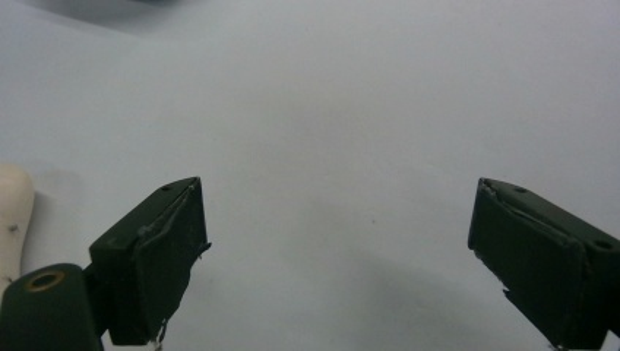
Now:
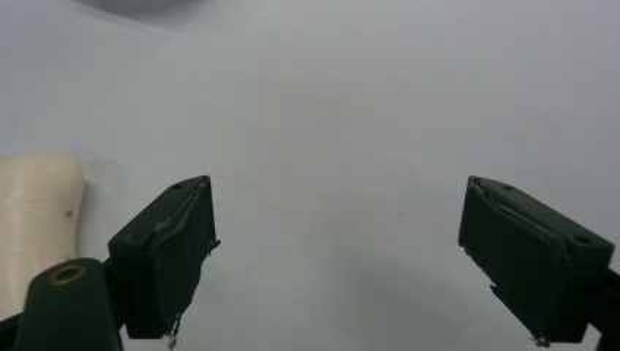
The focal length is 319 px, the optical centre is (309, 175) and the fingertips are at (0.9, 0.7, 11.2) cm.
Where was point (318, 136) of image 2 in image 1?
[297, 144]
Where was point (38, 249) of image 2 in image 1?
out of view
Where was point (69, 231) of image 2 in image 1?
[12, 248]
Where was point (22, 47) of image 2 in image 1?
out of view
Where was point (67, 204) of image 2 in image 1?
[12, 218]
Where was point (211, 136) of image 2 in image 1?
[179, 145]
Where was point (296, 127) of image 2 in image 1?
[273, 135]
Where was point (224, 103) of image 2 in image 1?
[195, 111]
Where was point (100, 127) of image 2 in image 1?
[58, 137]
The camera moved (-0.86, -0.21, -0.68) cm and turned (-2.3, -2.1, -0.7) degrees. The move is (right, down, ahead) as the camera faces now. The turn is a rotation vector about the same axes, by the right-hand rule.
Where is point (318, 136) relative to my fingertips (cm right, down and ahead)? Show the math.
In image 1: (297, 144)
Lens distortion: small
Corrected for the turn = (297, 144) rotated by (2.3, 2.1, 0.7) degrees = (309, 131)
Parallax in x = 309 − 318 = -9 px, too small to triangulate
Depth ≈ 17.5 cm
Right of the camera = (x − centre x) × depth / focal length = (318 − 309) × 17.5 / 319 = 0.5 cm
Down from the camera = (y − centre y) × depth / focal length = (136 − 175) × 17.5 / 319 = -2.1 cm
From the fingertips = (right, down, depth) − fingertips = (0.5, -2.1, 17.5) − (0.9, 0.7, 11.2) = (-0.4, -2.8, 6.3) cm
Between the fingers? no
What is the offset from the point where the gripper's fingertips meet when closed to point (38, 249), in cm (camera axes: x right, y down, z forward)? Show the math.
In image 1: out of view, so can't triangulate
Depth ≈ 11.7 cm
Right of the camera = (x − centre x) × depth / focal length = (38 − 309) × 11.7 / 319 = -9.9 cm
Down from the camera = (y − centre y) × depth / focal length = (249 − 175) × 11.7 / 319 = 2.7 cm
From the fingertips = (right, down, depth) − fingertips = (-9.9, 2.7, 11.7) − (0.9, 0.7, 11.2) = (-10.8, 2.0, 0.5) cm
Between the fingers? no
